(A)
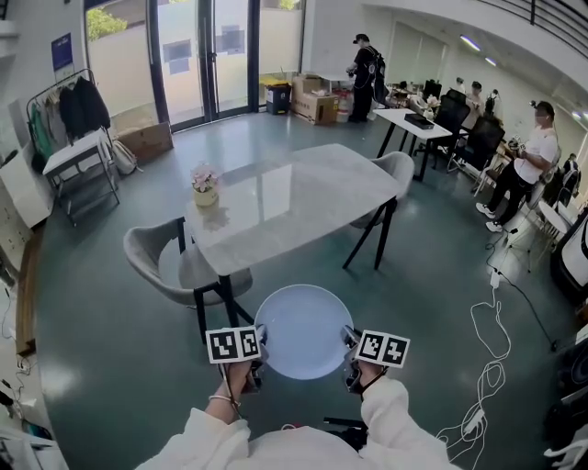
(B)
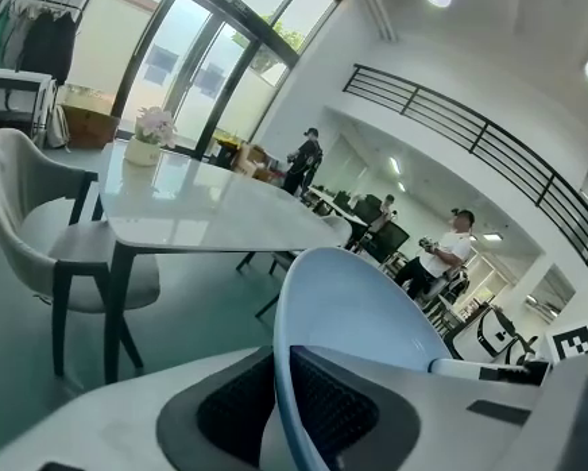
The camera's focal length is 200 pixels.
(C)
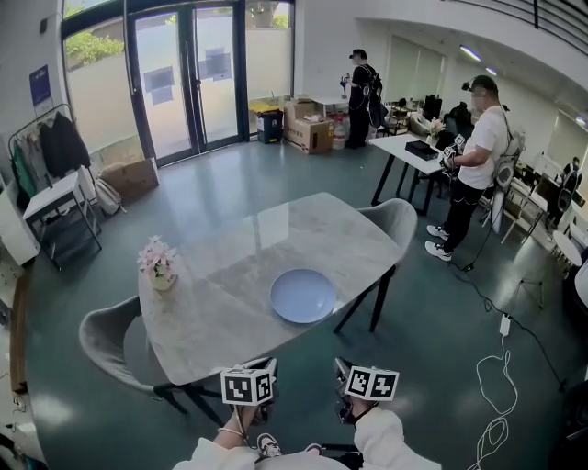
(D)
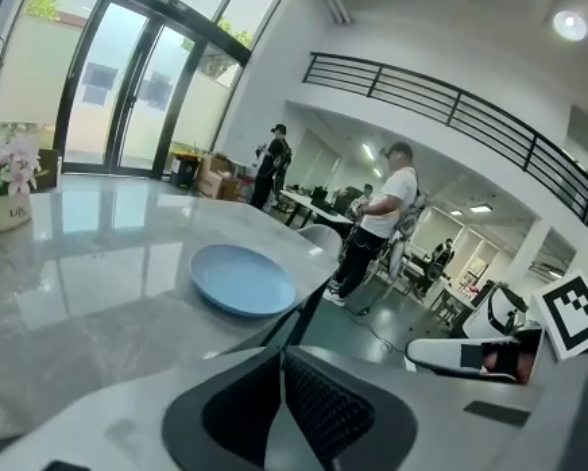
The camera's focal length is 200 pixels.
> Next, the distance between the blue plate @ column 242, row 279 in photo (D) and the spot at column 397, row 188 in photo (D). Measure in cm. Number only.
152
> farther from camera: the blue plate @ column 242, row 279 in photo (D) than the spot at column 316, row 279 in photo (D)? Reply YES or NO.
NO
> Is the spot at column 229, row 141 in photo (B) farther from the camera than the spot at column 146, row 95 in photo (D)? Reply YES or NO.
YES
